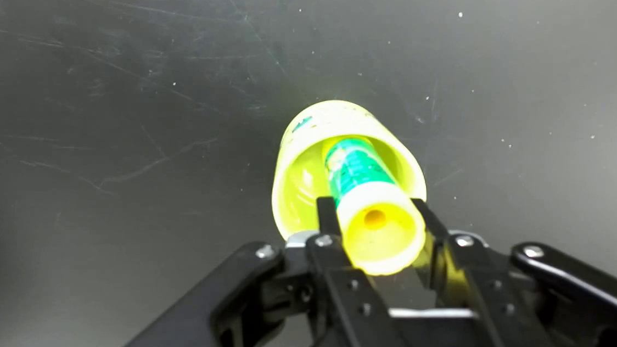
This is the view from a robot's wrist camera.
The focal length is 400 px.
Estimate depth: the spot at pixel 334,106. [centimeters] Just the number.
Answer: 28
glue stick visible? Write 1 for yes and 0 for no.
Answer: 1
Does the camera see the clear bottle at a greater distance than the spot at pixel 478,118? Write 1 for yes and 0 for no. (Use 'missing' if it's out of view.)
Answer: missing
Can you measure the spot at pixel 145,223 to the spot at pixel 434,21 in centimeters? Just the number.
Answer: 27
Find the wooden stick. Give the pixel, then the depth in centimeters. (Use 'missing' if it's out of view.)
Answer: missing
